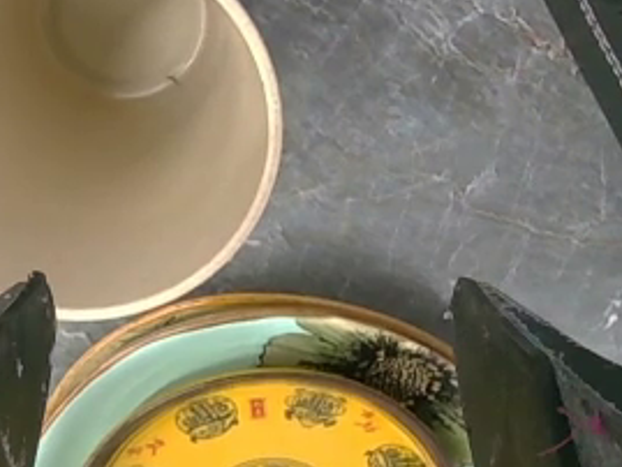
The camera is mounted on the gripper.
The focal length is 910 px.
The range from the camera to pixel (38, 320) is 14cm.
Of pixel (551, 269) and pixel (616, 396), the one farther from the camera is pixel (551, 269).
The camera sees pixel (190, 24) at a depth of 30cm.
